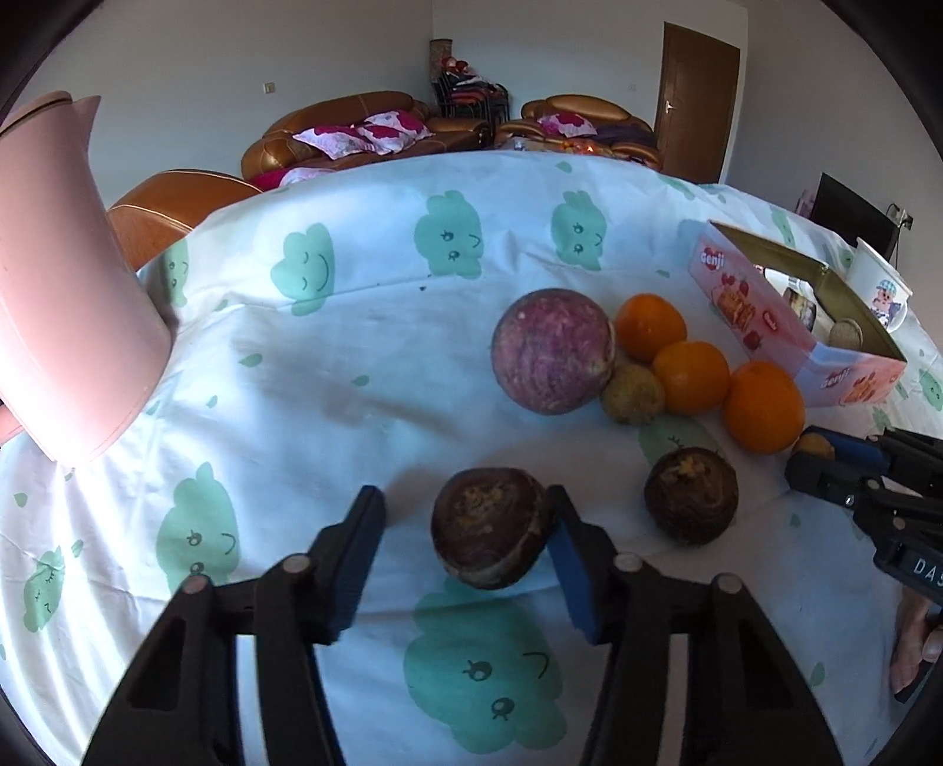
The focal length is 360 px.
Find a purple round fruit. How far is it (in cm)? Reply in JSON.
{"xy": [554, 342], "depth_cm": 12.0}
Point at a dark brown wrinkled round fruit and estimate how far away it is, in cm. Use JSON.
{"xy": [493, 517], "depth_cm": 9.5}
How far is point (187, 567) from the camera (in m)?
0.100
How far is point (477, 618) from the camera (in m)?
0.098
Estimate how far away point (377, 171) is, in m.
0.208
